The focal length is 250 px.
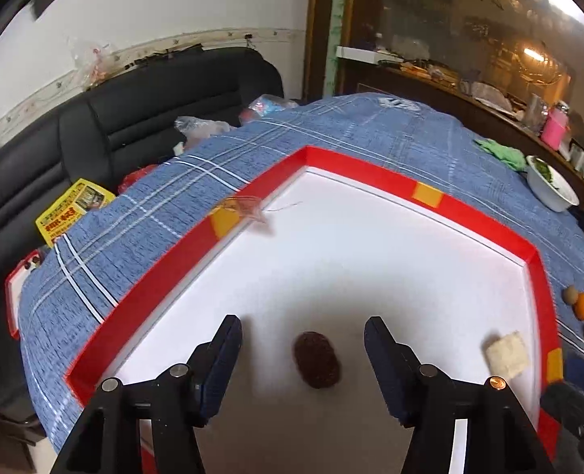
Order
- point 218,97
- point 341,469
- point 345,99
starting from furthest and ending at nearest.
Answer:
point 218,97
point 345,99
point 341,469

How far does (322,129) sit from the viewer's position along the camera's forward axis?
0.325m

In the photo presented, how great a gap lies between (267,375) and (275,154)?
8.56 inches

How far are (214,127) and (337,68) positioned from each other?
0.690m

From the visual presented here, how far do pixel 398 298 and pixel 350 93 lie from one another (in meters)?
1.149

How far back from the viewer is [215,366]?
75mm

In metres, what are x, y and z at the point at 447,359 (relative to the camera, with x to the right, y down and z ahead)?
(0.088, 0.068, 0.108)

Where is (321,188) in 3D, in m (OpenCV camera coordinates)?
(0.026, -0.043, 0.214)

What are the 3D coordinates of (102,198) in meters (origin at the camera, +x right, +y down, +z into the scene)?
(-0.488, -0.112, 0.505)

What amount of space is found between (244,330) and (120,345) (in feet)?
0.230

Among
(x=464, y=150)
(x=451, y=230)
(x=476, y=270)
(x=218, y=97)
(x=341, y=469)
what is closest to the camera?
(x=341, y=469)

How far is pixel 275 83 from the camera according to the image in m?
1.080

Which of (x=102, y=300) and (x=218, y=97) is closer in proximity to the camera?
(x=102, y=300)

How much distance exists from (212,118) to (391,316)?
103.9 cm

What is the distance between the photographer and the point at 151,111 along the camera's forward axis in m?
0.759

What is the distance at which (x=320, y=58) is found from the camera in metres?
1.093

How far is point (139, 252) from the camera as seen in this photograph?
5.89 inches

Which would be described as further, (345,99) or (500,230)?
(345,99)

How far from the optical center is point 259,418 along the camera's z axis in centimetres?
8.9

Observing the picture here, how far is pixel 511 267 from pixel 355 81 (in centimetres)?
107.7

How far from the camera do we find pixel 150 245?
156 mm

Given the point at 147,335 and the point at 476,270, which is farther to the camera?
the point at 476,270

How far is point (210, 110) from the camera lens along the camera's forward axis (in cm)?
92.4
